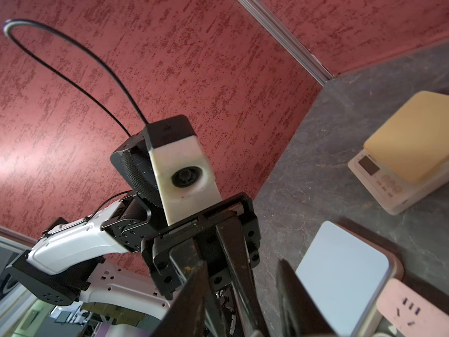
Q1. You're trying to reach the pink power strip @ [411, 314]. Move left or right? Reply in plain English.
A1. In the photo, the pink power strip @ [411, 314] is found to the right of the gripper.

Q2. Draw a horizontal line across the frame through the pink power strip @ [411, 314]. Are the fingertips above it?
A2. Yes.

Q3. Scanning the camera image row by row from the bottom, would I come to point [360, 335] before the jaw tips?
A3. Yes.

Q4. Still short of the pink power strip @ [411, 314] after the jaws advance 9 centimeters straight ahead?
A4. No

